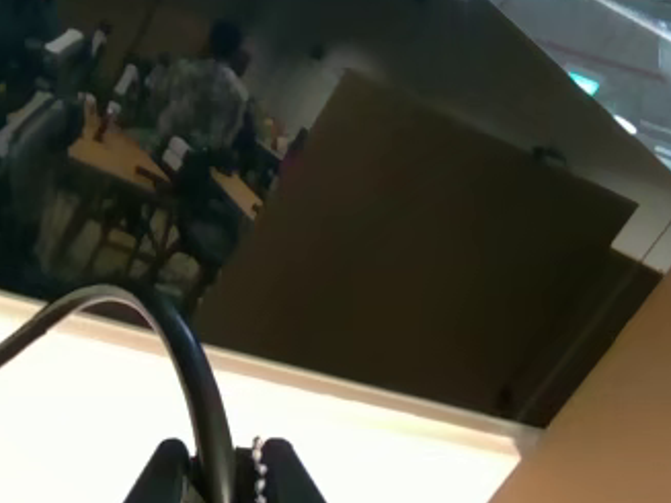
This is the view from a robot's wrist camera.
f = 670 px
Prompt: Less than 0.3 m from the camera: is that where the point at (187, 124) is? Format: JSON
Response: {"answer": false}

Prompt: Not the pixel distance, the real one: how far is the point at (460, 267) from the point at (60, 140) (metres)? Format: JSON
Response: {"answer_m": 0.526}

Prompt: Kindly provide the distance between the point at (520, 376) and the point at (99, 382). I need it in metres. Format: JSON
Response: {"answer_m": 0.683}

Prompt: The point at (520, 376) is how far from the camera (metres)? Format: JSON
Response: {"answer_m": 1.059}

